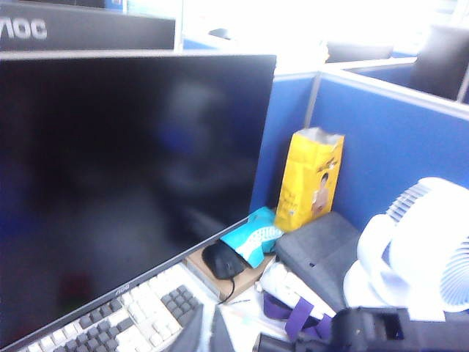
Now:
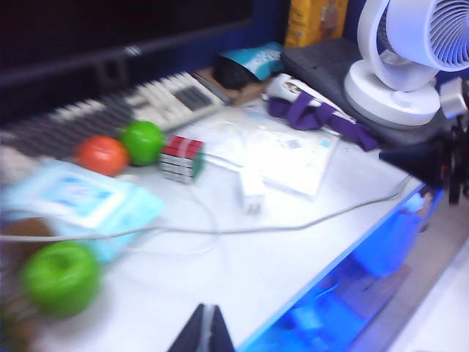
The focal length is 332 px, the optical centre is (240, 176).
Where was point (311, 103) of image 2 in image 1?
[311, 313]
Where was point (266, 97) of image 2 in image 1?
[260, 288]
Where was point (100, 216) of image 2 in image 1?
out of view
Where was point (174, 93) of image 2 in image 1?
[162, 299]
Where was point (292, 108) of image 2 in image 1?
[291, 316]
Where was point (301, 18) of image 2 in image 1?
[293, 199]
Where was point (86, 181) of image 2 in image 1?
out of view
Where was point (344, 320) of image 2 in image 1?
out of view
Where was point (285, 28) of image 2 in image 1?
[274, 194]
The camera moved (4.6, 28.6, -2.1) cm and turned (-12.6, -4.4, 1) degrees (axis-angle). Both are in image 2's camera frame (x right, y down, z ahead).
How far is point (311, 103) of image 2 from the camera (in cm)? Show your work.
In image 1: (311, 313)
Lens distortion: small
With the camera's turn undone = (311, 313) rotated by (12.6, 4.4, -1) degrees = (335, 234)
Shift in y = 234 - 103 = 131 px
Pixels from centre = 234 - 176 = 58 px
Depth = (focal length * move down - pixels from centre * move ahead) / shift = (332 * 28.6 - 58 * (-2.1)) / 131 = (9495.2 - (-121.8)) / 131 = 9617 / 131 = 73.4 cm
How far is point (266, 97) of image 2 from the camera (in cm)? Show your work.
In image 1: (260, 288)
Lens distortion: small
With the camera's turn undone = (260, 288) rotated by (12.6, 4.4, -1) degrees = (286, 211)
Shift in y = 211 - 97 = 114 px
Pixels from centre = 211 - 176 = 35 px
Depth = (focal length * move down - pixels from centre * move ahead) / shift = (332 * 28.6 - 35 * (-2.1)) / 114 = (9495.2 - (-73.5)) / 114 = 9568.7 / 114 = 83.9 cm
